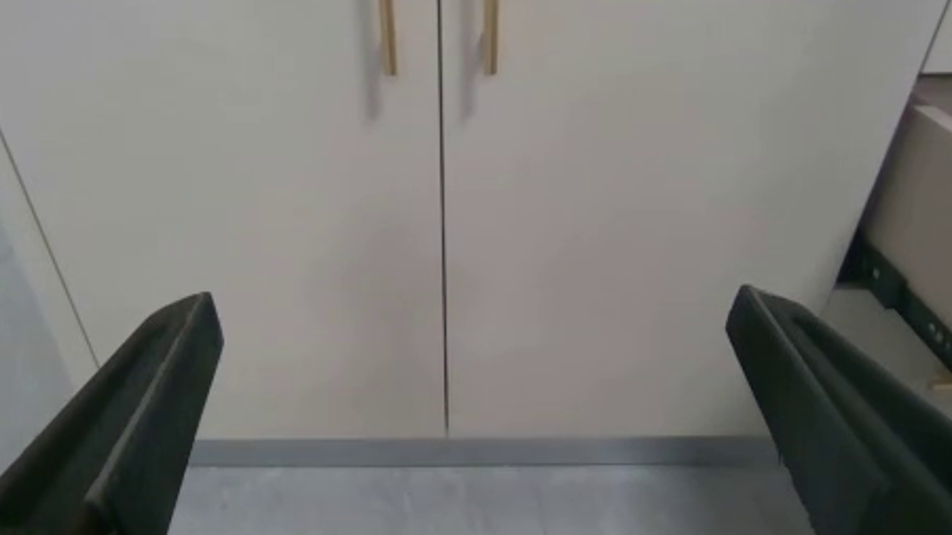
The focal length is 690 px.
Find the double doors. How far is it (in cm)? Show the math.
Position in the image: (642, 187)
Endpoints: (30, 195), (866, 195)
Apparent span = 866 − 30 = 836 px
Actual span ≈ 77.0 cm
Distance = focal length × actual span / apparent span = 690 × 77.0 / 836 = 63.6 cm
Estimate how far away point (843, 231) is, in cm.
63.5
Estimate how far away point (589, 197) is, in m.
0.62
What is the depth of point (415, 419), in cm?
81.6
